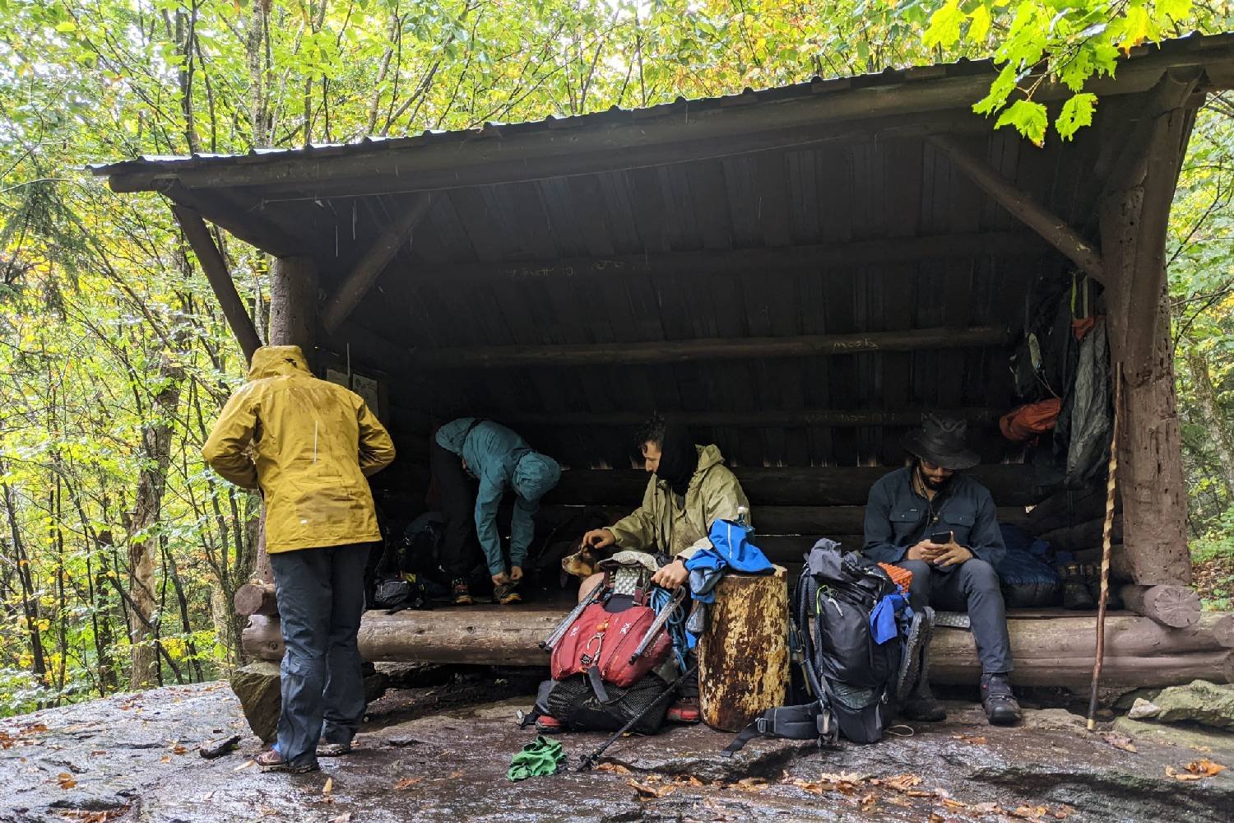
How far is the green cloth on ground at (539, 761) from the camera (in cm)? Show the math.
Edges: (511, 759), (565, 759)
Physical span ≈ 26.2 cm
Span in the image = 565 - 511 = 54 px
Focal length ≈ 720 px
Distance = focal length * physical span / span in the image = 720 * 26.2 / 54 = 349.3 cm
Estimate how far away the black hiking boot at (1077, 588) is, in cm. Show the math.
Edges: (1079, 563), (1079, 609)
Physical span ≈ 30.6 cm
Span in the image = 609 - 563 = 46 px
Distance = focal length * physical span / span in the image = 720 * 30.6 / 46 = 479.0 cm
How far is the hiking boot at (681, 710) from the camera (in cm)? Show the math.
Edges: (667, 711), (700, 711)
Physical span ≈ 18.5 cm
Span in the image = 700 - 667 = 33 px
Distance = focal length * physical span / span in the image = 720 * 18.5 / 33 = 403.6 cm
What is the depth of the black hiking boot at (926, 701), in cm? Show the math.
Edges: (923, 674), (922, 722)
Physical span ≈ 26.1 cm
Span in the image = sqrt((923 - 922)^2 + (722 - 674)^2) = 48 px
Distance = focal length * physical span / span in the image = 720 * 26.1 / 48 = 391.5 cm
